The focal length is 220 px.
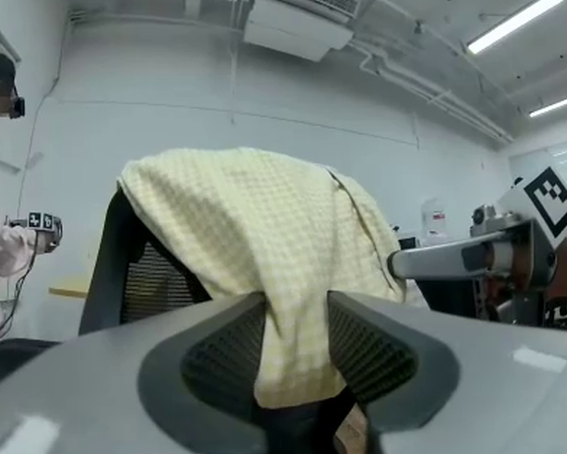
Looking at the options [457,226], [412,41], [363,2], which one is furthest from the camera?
[457,226]

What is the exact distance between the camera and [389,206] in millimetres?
2497

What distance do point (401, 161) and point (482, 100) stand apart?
125.75 inches

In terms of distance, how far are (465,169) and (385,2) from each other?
340.1cm

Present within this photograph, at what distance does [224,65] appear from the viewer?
177.4 cm

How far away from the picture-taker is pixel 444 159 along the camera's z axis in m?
2.993

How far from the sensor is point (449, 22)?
1634 millimetres

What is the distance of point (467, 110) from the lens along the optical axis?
8.494ft

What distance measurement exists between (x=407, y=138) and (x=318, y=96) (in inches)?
58.43

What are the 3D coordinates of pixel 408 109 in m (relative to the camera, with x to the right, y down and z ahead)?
(1.911, -1.734, 2.687)

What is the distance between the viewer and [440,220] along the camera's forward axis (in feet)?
8.165

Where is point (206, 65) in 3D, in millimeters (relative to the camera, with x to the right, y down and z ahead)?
(-790, -1542, 1714)

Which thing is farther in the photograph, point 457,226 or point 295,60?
point 457,226

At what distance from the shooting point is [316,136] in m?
2.138

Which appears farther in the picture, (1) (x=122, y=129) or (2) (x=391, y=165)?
(2) (x=391, y=165)

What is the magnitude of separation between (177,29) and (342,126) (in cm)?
211.3

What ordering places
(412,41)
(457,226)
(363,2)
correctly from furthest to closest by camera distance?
(457,226) → (412,41) → (363,2)

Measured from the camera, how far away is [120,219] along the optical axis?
0.576 ft

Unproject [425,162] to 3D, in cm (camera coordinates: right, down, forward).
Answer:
(213.6, -89.8, 278.6)

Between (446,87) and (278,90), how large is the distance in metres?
3.116

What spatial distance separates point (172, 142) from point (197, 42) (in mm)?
1131

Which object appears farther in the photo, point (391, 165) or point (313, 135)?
point (391, 165)

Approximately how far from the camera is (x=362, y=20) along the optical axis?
1.779 meters
